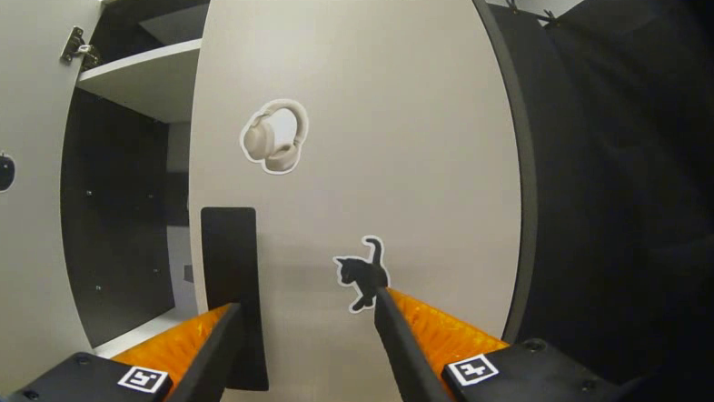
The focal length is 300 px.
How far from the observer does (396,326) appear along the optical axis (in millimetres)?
117

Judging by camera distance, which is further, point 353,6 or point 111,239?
point 111,239

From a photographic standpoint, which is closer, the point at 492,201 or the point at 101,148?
the point at 492,201

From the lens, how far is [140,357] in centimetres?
7.0

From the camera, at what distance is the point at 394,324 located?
4.71 inches

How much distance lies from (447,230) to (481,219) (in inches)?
1.20

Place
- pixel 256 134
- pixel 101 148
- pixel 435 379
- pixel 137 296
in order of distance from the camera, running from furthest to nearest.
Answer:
pixel 137 296 > pixel 101 148 > pixel 256 134 > pixel 435 379

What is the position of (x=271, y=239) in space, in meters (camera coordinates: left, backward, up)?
(0.058, -0.192, -0.031)

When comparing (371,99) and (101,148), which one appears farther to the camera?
(101,148)

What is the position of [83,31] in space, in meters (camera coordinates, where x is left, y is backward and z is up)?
(0.352, -0.186, 0.254)

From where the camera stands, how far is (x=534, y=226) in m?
0.213

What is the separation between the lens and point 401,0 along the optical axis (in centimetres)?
20.4

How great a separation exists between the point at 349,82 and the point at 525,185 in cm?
16.9

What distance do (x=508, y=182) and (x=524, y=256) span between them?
0.236 feet

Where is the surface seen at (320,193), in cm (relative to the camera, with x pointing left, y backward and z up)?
(2.5, -19.5, 0.6)

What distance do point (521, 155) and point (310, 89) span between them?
18.0cm

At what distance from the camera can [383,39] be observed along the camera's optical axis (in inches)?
7.91

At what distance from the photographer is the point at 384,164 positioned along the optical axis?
0.655ft

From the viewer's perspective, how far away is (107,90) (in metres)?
0.261

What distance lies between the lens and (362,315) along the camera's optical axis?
19.7cm

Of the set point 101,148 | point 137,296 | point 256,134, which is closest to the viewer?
point 256,134

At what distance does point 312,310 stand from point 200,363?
11.8 cm

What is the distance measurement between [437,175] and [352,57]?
4.67 inches
